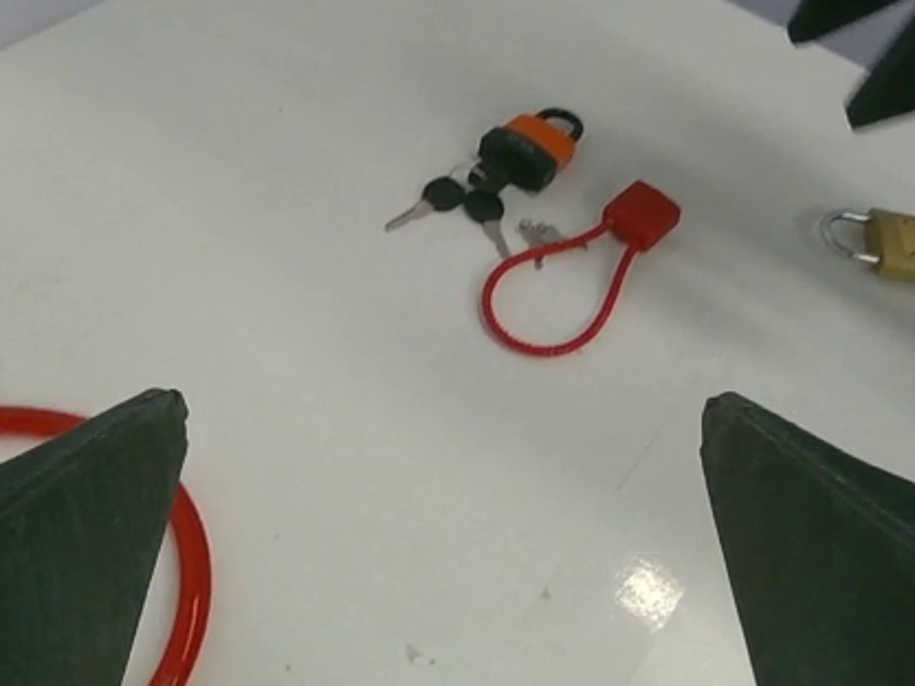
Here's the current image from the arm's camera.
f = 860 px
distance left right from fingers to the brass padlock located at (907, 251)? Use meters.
right: 0.263 meters
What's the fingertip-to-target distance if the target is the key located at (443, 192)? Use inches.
13.9 inches
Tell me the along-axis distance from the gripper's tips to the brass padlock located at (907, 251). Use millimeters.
255 millimeters
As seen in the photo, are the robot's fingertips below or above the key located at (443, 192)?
below
